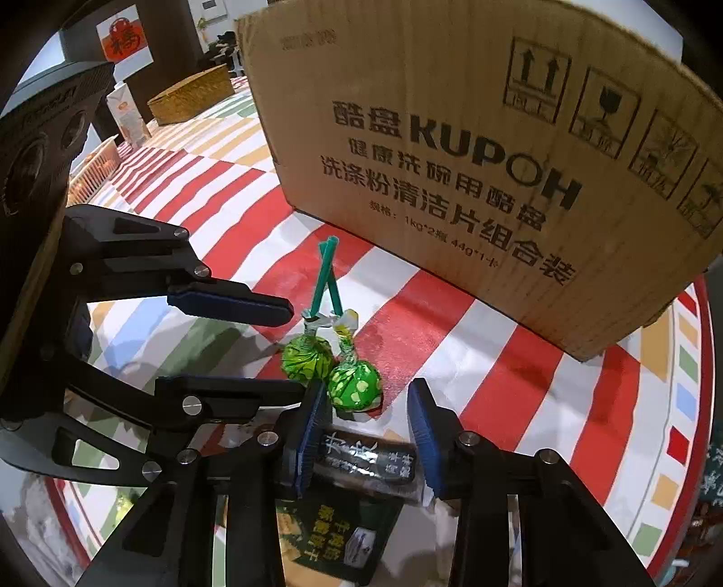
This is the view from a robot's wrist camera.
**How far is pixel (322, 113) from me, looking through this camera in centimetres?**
approximately 10.3 cm

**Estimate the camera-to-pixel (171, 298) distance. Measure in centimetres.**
approximately 9.7 cm

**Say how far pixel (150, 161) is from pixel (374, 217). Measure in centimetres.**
approximately 48.3 cm

